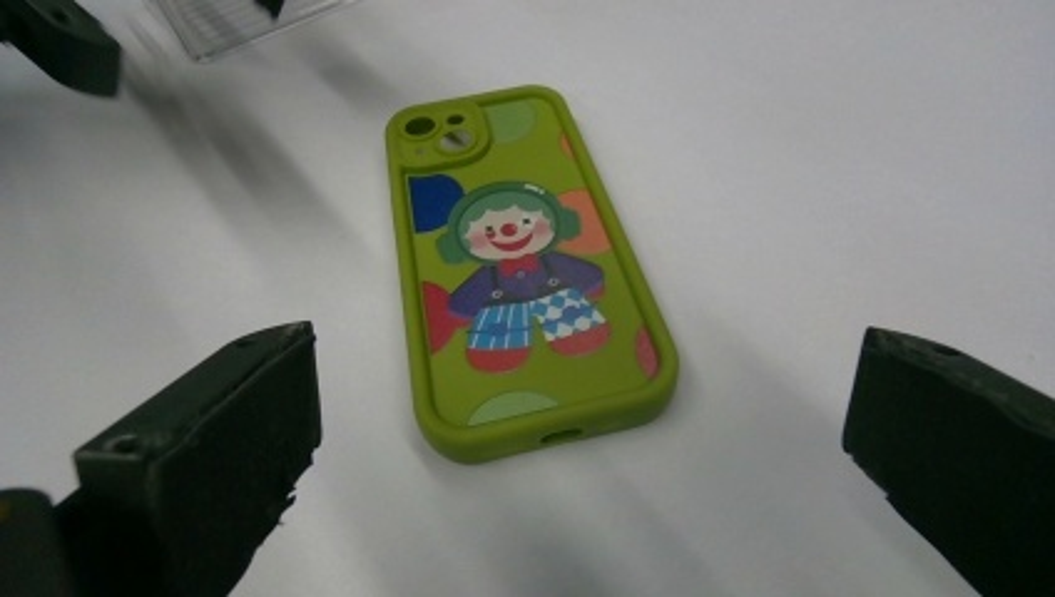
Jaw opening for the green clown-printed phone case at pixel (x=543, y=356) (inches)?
My estimate is 2.9 inches.
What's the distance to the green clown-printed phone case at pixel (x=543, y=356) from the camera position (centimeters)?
I'd estimate 15.7 centimeters.
